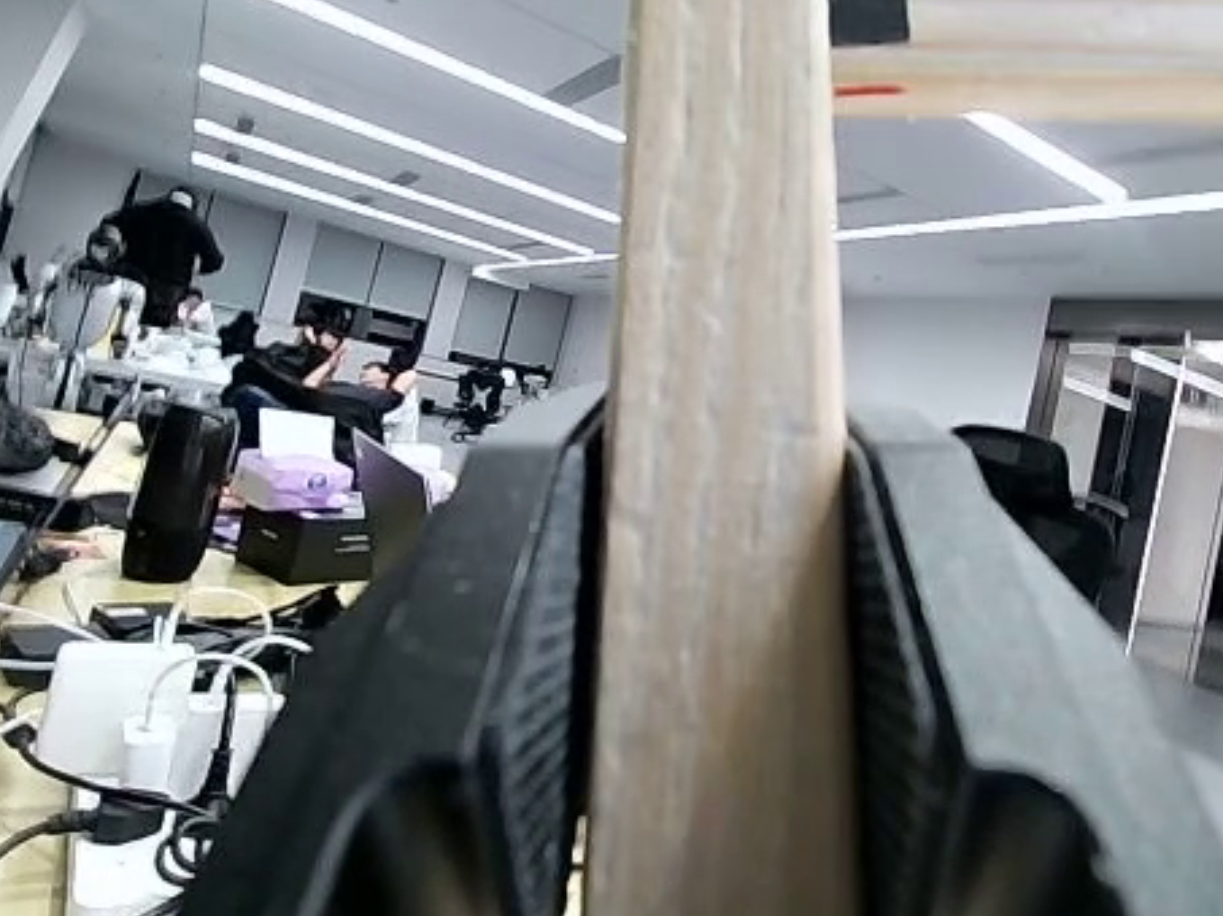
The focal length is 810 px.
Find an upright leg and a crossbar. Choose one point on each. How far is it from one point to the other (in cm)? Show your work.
Upright leg: pixel (724, 393), depth ~ 8.0 cm
Crossbar: pixel (1210, 9), depth ~ 13.0 cm
Gap in the image plane ~ 9.8 cm
Depth gap = 13.0 - 8.0 = 5.0 cm
Straight-line distance = sqrt(gap in the image plane**2 + depth gap**2) = sqrt(9.8**2 + 5.0**2) = 11.0 cm
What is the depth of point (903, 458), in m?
0.073
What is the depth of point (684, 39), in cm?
9.3
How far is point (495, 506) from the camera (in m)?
0.069
